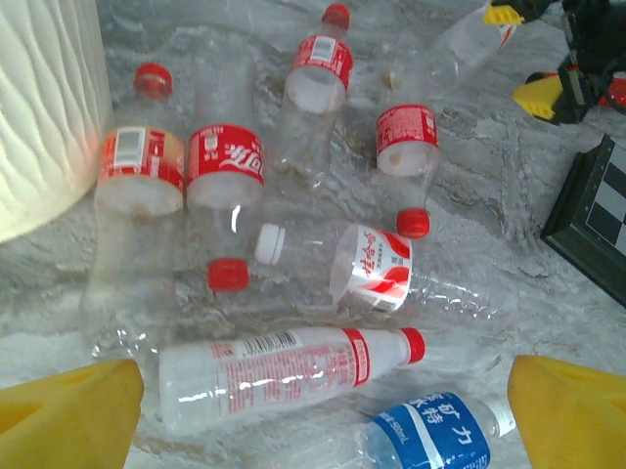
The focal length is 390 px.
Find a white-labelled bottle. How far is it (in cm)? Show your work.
Pixel: (284, 371)
Edges: (283, 331), (299, 408)
Apparent size = sqrt((299 - 283)^2 + (408 - 331)^2) = 79 px
True size ≈ 5.3 cm
Depth = focal length * true size / apparent size = 390 * 5.3 / 79 = 26.2 cm
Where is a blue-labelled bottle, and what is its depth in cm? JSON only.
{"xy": [430, 435], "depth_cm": 26.1}
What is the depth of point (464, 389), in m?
0.345
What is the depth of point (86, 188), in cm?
30.8
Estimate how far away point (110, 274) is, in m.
0.297
